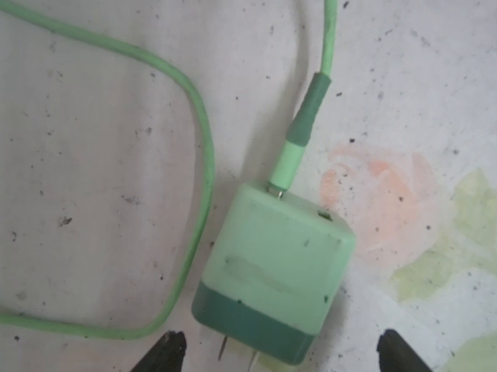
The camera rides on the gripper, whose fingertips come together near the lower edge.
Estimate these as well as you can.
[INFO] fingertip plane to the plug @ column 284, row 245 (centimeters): 0.8
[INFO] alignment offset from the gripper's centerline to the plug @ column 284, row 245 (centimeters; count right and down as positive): [0.2, -3.4]
